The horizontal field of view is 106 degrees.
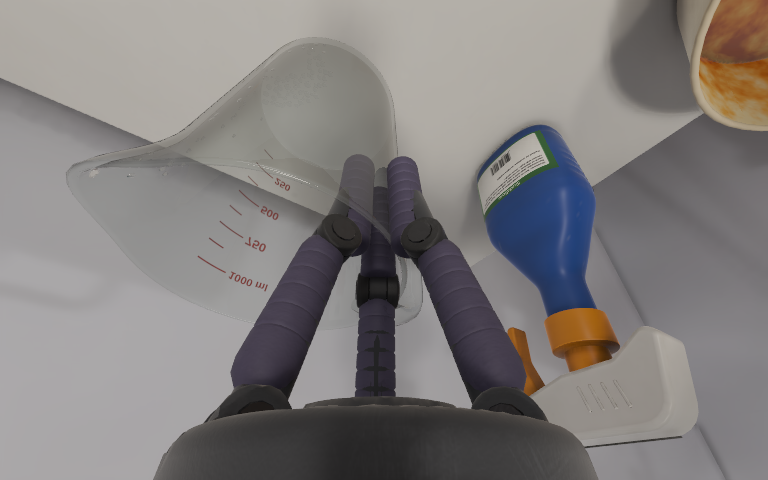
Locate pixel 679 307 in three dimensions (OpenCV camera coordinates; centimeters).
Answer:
(71.2, 16.3, 70.4)

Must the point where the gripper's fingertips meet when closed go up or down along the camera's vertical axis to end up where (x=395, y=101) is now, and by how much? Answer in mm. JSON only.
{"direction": "up", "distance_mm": 95}

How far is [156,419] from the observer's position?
0.697 ft

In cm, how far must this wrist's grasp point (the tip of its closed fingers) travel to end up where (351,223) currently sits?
3.9

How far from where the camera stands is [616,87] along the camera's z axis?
22.5 centimetres

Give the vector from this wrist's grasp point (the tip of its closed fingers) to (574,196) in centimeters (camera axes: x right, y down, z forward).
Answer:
(12.9, -0.8, 6.6)

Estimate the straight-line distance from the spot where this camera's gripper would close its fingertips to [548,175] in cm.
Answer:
14.5

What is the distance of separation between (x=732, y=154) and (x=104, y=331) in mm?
1220

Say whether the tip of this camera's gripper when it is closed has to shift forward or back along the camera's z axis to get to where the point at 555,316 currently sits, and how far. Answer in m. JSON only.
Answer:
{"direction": "forward", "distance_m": 0.041}

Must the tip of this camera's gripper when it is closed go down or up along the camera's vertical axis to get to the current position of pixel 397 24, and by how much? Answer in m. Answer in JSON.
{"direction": "up", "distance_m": 0.129}

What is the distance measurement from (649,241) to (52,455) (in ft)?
3.740

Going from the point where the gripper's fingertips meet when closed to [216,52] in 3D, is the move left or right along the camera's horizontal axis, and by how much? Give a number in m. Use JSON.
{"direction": "left", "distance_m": 0.128}

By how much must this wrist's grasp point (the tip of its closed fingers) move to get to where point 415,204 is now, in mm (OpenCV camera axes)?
(13, 8, -24)

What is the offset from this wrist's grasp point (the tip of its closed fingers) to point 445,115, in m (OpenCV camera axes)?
(0.055, -0.086, 0.123)

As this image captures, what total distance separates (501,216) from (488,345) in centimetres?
18.6

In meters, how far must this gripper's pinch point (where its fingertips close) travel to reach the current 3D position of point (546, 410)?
0.149

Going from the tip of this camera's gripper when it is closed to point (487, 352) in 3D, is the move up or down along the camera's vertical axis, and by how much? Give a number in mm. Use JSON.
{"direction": "down", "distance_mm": 45}

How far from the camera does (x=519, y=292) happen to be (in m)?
0.540

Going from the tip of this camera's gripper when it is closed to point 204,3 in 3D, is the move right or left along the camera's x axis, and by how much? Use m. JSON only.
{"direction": "left", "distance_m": 0.123}

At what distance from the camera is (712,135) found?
0.774m
